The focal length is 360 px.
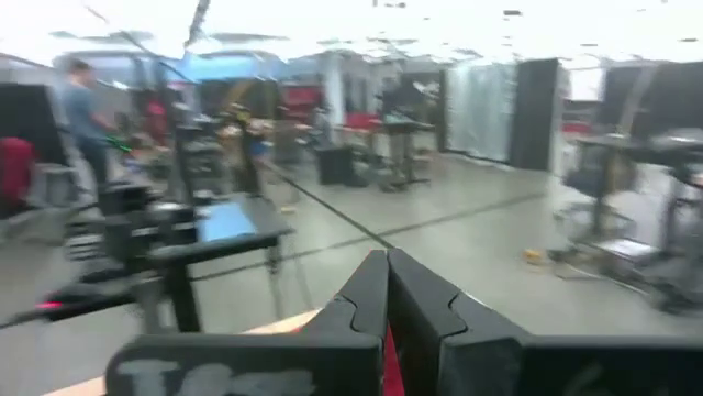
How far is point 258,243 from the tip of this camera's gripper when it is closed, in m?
1.087

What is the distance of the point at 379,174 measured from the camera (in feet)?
16.979

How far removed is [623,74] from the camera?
2.528m

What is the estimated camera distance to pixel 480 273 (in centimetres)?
268.8

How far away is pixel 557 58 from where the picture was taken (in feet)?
14.013

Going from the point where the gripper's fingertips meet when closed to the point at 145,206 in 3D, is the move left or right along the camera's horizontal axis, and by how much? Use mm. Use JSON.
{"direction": "left", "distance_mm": 362}

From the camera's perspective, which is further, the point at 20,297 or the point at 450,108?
the point at 450,108

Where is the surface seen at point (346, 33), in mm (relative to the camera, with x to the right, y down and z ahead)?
(-92, -2296, 4907)

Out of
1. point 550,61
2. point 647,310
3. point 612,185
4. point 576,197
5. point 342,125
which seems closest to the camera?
point 647,310

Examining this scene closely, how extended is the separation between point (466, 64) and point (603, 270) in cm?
368.5

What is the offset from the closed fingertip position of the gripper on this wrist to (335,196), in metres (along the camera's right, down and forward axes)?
(-0.236, -0.073, 4.473)

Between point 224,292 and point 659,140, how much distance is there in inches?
126.00

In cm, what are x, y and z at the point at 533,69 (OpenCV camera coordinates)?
(228.9, -166.1, 451.8)

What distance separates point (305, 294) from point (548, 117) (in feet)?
12.486

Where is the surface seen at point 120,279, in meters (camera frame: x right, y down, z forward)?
(-0.682, 0.232, 1.038)

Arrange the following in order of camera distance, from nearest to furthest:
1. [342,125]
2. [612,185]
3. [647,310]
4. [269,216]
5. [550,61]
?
1. [269,216]
2. [647,310]
3. [612,185]
4. [550,61]
5. [342,125]

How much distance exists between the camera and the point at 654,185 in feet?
9.926

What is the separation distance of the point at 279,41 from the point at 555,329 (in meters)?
4.426

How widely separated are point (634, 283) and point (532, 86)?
2.999m

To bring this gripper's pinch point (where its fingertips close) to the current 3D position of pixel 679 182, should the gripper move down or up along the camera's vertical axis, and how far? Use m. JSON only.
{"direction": "up", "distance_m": 0.145}

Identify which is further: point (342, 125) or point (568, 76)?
point (342, 125)

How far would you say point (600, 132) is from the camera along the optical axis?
268.8 cm

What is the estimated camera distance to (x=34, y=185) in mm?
3707

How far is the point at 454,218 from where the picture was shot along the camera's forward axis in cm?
372.7

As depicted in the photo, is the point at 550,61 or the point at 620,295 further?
the point at 550,61

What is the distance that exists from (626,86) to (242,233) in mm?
2828

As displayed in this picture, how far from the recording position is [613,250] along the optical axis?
8.871ft
